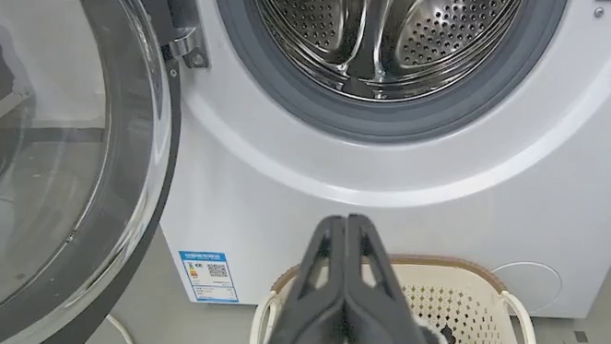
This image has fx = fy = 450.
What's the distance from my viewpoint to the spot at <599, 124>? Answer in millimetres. 438 millimetres.
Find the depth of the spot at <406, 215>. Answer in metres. 0.546 metres.
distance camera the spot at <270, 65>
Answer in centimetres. 49.4 centimetres.
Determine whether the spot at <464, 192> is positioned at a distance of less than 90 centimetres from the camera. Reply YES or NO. YES.
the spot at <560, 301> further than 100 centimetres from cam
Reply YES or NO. NO.
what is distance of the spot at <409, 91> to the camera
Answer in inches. 19.8 inches.
